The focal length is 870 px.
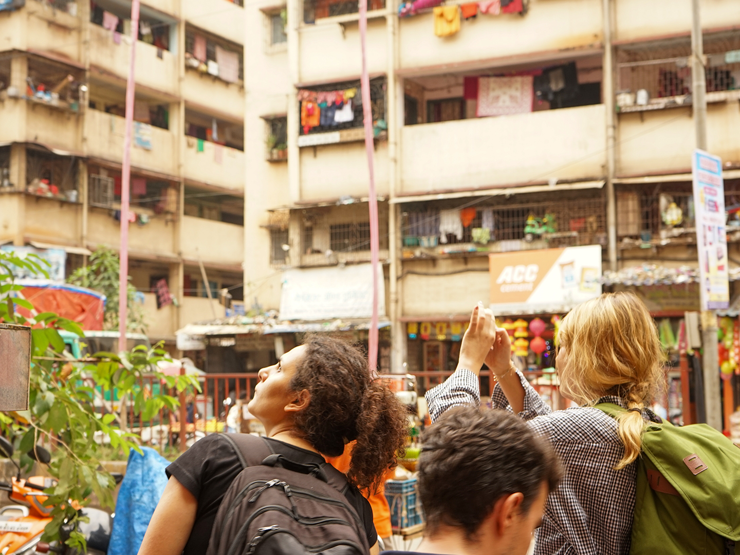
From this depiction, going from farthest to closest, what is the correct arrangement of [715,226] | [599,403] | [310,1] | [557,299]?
[310,1] → [557,299] → [715,226] → [599,403]

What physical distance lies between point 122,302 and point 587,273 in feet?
26.0

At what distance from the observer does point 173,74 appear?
24.2 metres

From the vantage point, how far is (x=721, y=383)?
14.8 metres

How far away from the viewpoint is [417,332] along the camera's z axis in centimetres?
1754

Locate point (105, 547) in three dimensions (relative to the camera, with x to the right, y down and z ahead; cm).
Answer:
(-146, 149, 482)

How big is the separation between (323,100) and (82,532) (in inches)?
567

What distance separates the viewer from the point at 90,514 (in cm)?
495

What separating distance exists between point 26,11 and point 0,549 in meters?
18.7

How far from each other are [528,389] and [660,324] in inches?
521

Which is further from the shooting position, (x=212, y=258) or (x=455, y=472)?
(x=212, y=258)

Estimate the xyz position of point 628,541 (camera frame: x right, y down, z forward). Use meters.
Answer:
(0.61, 0.62, 2.07)

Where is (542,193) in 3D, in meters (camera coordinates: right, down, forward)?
(3.28, -1.60, 16.65)

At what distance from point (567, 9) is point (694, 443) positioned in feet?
52.0

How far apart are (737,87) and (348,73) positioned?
24.5ft

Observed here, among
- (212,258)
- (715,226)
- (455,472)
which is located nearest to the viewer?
(455,472)

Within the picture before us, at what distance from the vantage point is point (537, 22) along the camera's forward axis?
16791 millimetres

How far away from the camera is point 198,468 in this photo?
75.7 inches

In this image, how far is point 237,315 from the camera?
20086 mm

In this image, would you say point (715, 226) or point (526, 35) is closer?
point (715, 226)

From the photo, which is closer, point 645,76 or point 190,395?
point 190,395

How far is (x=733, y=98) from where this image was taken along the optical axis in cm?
1526

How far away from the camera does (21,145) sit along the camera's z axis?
20563mm
